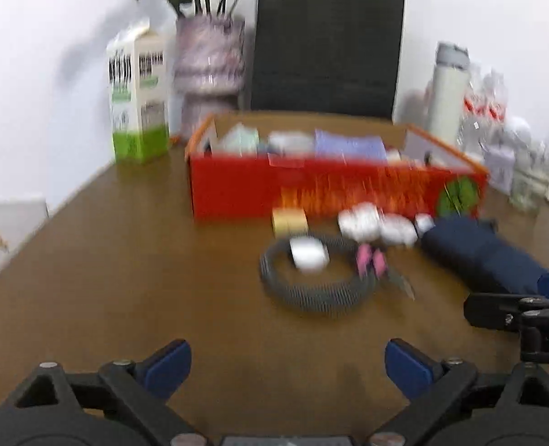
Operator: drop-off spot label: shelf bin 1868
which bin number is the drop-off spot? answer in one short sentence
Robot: the drop-off spot is bin 1868.
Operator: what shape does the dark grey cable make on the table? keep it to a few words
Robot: a rough loop
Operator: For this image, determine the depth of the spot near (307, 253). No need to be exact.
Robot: 27 centimeters
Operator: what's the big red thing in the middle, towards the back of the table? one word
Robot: box
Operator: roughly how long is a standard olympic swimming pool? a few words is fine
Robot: about 50 metres
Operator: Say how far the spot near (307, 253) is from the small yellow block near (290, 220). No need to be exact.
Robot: 6 centimeters
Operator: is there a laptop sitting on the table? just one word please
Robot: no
